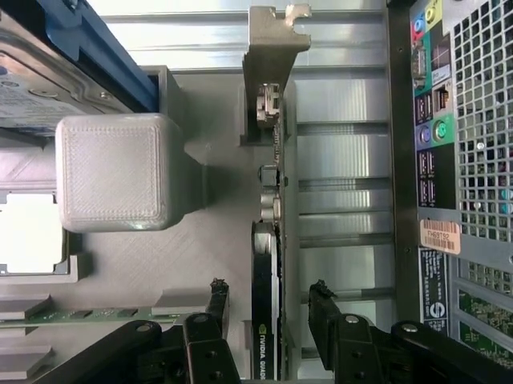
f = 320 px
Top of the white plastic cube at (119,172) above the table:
14.2cm
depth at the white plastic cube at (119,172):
7.5cm
